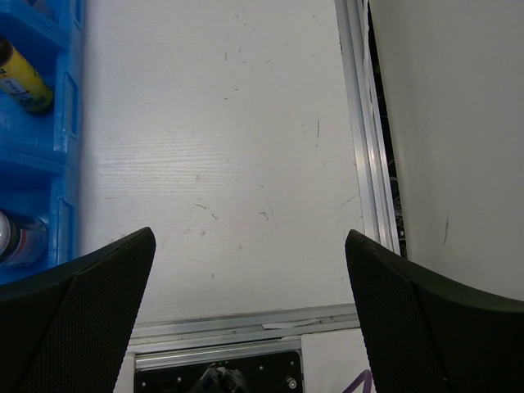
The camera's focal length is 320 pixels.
- the blue bin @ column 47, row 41 lateral position vs fingertips: 23.4 cm to the left
- axial distance tip to the blue bin: 27.8 cm
